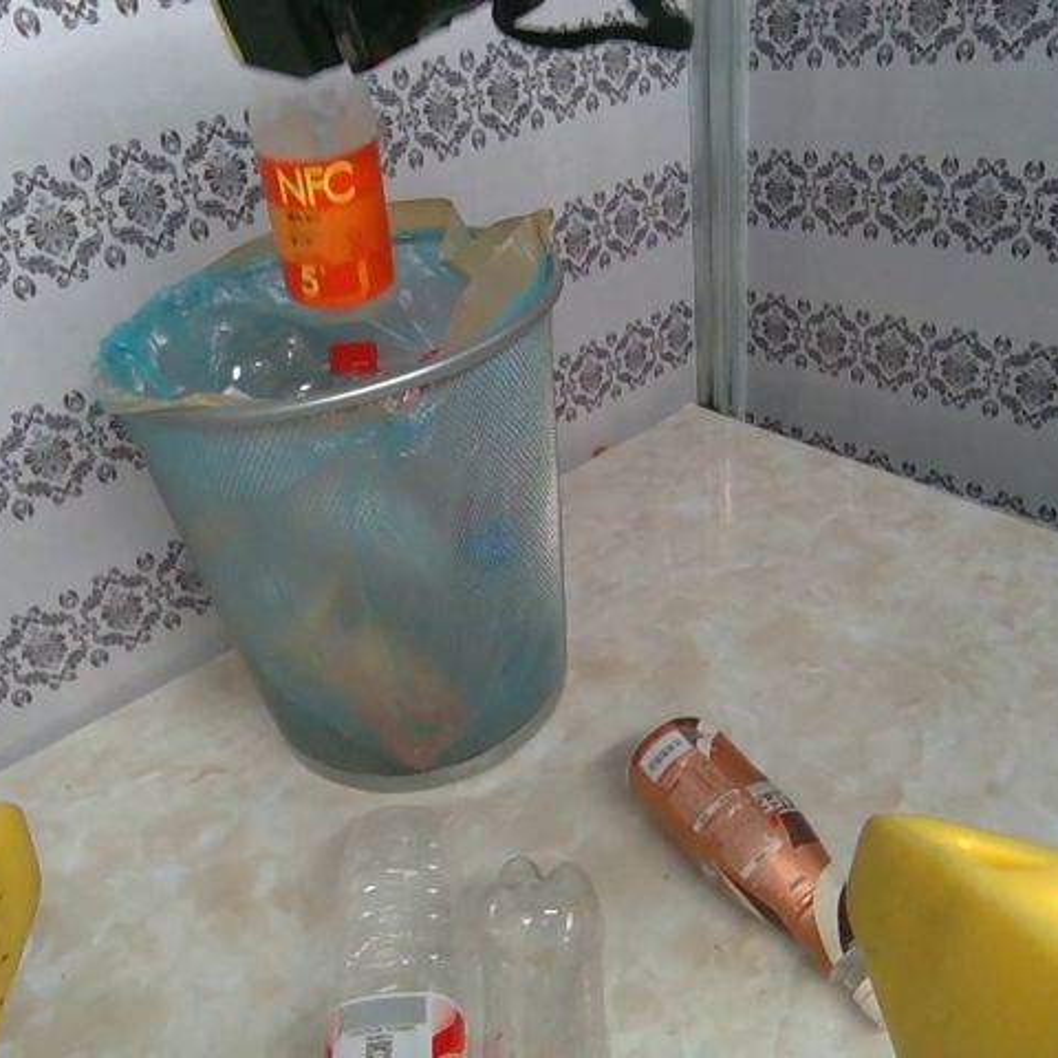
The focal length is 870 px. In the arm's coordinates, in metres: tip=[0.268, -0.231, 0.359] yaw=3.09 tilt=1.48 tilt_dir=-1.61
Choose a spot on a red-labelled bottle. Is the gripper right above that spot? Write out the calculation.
Red-labelled bottle: pixel (400, 937)
Spot straight below the gripper: below the image
Gap right in the image ≈ -0.073 m
Gap up in the image ≈ 0.220 m
Image right, in the arm's axes = (cos(yaw), sin(yaw)) = (cos(3.09), sin(3.09)) = (-0.999, 0.052)
Image up, in the arm's axes = (-sin(yaw), cos(yaw)) = (-0.052, -0.999)
Move = gap right × image right + gap up × image up = -0.073 × (-0.999, 0.052) + 0.220 × (-0.052, -0.999) = (0.061, -0.224) m
New position = tip + move = (0.268, -0.231) + (0.061, -0.224) = (0.329, -0.455) m
Distance to move = √(0.061² + (-0.224)²) = 0.232 m
Lined up (within 0.02 m)? 0.232 ≥ 0.02, so no
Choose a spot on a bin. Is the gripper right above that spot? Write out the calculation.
Bin: pixel (384, 596)
Spot straight below the gripper: below the image
Gap right in the image ≈ -0.056 m
Gap up in the image ≈ 0.302 m
Image right, in the arm's axes = (cos(yaw), sin(yaw)) = (cos(3.09), sin(3.09)) = (-0.999, 0.052)
Image up, in the arm's axes = (-sin(yaw), cos(yaw)) = (-0.052, -0.999)
Move = gap right × image right + gap up × image up = -0.056 × (-0.999, 0.052) + 0.302 × (-0.052, -0.999) = (0.040, -0.305) m
New position = tip + move = (0.268, -0.231) + (0.040, -0.305) = (0.308, -0.536) m
Distance to move = √(0.040² + (-0.305)²) = 0.308 m
Lined up (within 0.02 m)? 0.308 ≥ 0.02, so no
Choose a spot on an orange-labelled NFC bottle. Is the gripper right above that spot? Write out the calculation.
Orange-labelled NFC bottle: pixel (325, 210)
Spot straight below the gripper: below the image
Gap right in the image ≈ -0.052 m
Gap up in the image ≈ 0.348 m
Image right, in the arm's axes = (cos(yaw), sin(yaw)) = (cos(3.09), sin(3.09)) = (-0.999, 0.052)
Image up, in the arm's axes = (-sin(yaw), cos(yaw)) = (-0.052, -0.999)
Move = gap right × image right + gap up × image up = -0.052 × (-0.999, 0.052) + 0.348 × (-0.052, -0.999) = (0.034, -0.350) m
New position = tip + move = (0.268, -0.231) + (0.034, -0.350) = (0.302, -0.581) m
Distance to move = √(0.034² + (-0.350)²) = 0.352 m
Lined up (within 0.02 m)? 0.352 ≥ 0.02, so no
